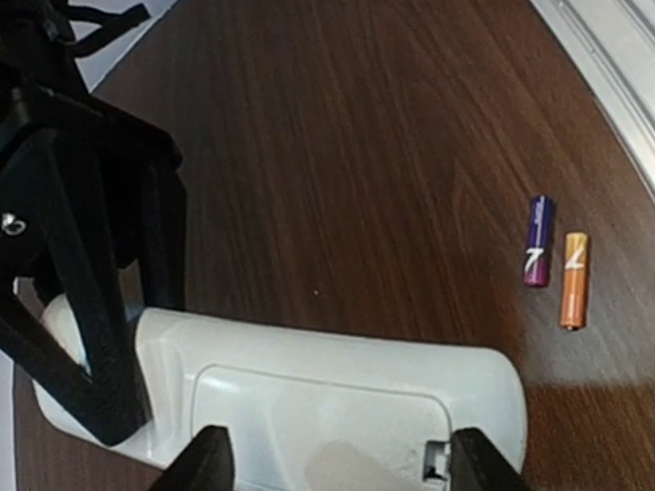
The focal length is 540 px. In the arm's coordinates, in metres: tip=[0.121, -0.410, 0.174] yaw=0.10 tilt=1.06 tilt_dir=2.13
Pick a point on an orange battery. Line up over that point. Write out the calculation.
Orange battery: pixel (575, 262)
Going straight down, the gripper lands at: (385, 450)
Gap right in the picture ~ 0.013 m
Gap up in the picture ~ 0.074 m
Picture right, in the arm's axes = (cos(yaw), sin(yaw)) = (cos(0.10), sin(0.10)) = (0.995, 0.100)
Picture up, in the arm's axes = (-sin(yaw), cos(yaw)) = (-0.100, 0.995)
Move = gap right * picture right + gap up * picture up = 0.013 * (0.995, 0.100) + 0.074 * (-0.100, 0.995) = (0.006, 0.075) m
Target = tip + move = (0.121, -0.410) + (0.006, 0.075) = (0.127, -0.335) m
Distance to move = sqrt(0.006**2 + 0.075**2) = 0.075 m
Lined up before moving (within 0.02 m)? 0.075 >= 0.02, so no
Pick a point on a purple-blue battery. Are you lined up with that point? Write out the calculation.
Purple-blue battery: pixel (540, 222)
Going straight down, the gripper lands at: (385, 450)
Gap right in the picture ~ 0.000 m
Gap up in the picture ~ 0.098 m
Picture right, in the arm's axes = (cos(yaw), sin(yaw)) = (cos(0.10), sin(0.10)) = (0.995, 0.100)
Picture up, in the arm's axes = (-sin(yaw), cos(yaw)) = (-0.100, 0.995)
Move = gap right * picture right + gap up * picture up = 0.000 * (0.995, 0.100) + 0.098 * (-0.100, 0.995) = (-0.010, 0.098) m
Target = tip + move = (0.121, -0.410) + (-0.010, 0.098) = (0.111, -0.312) m
Distance to move = sqrt((-0.010)**2 + 0.098**2) = 0.099 m
Lined up (within 0.02 m)? 0.099 >= 0.02, so no
